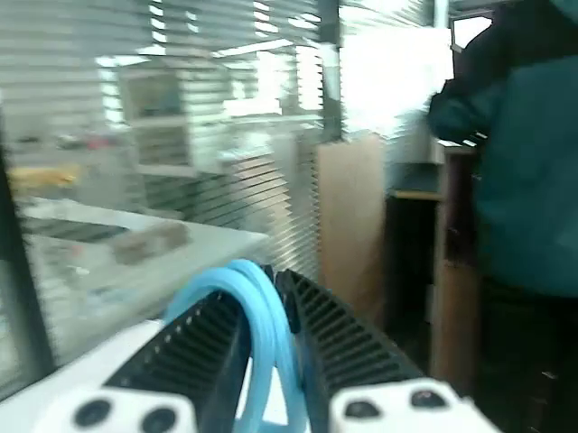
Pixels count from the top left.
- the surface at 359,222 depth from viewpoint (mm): 1252
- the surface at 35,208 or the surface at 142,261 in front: surface at 35,208
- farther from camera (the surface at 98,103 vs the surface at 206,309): surface at 98,103
